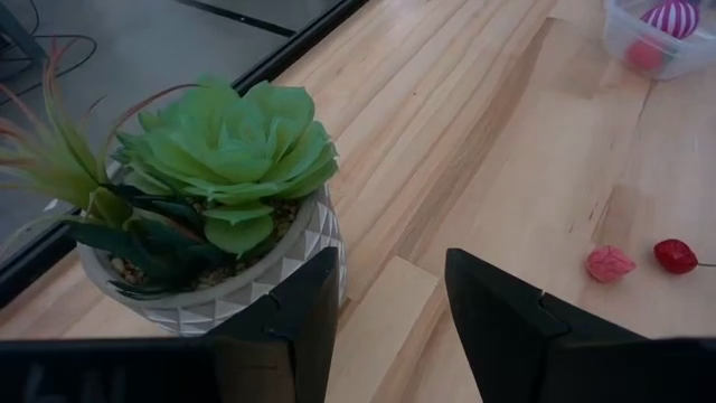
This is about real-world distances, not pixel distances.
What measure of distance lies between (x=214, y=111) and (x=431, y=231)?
0.659 feet

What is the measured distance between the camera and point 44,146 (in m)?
0.147

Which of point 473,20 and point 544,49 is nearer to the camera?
point 544,49

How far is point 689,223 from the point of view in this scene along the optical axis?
0.294m

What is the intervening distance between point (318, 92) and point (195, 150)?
29.8 centimetres

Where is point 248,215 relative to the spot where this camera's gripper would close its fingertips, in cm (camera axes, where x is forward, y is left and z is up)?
(3.7, 5.5, 1.5)

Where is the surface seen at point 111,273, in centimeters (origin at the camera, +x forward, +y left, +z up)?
(16.6, 11.6, -3.2)

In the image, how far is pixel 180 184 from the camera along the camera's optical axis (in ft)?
0.502

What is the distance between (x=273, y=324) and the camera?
0.204 ft

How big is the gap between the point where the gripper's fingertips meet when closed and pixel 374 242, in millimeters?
198

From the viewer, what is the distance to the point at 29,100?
1947mm

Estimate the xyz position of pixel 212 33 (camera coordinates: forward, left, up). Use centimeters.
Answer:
(233.0, 96.3, 111.6)

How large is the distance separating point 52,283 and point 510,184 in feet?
1.349

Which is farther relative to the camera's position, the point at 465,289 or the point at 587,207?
the point at 587,207

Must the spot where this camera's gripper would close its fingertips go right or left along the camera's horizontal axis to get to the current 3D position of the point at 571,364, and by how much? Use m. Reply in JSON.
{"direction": "right", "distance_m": 0.022}

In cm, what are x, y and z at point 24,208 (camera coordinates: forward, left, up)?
(148.1, 139.1, -1.5)

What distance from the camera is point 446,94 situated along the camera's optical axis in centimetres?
41.3

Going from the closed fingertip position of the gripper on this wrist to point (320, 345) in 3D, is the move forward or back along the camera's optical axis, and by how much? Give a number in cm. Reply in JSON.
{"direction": "back", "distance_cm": 3.1}

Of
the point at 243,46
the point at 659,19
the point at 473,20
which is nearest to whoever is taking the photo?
the point at 659,19

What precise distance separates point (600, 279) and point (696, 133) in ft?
0.689

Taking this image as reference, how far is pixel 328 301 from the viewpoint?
3.33 inches

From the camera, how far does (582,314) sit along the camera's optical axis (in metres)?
0.066

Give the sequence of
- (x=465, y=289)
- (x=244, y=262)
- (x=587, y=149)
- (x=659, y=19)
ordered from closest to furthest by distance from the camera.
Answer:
(x=465, y=289) → (x=244, y=262) → (x=587, y=149) → (x=659, y=19)

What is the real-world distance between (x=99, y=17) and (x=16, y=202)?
1.764m

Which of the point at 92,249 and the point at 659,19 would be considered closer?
the point at 92,249

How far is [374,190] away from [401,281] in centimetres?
9.3

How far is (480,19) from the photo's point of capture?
1.638 feet
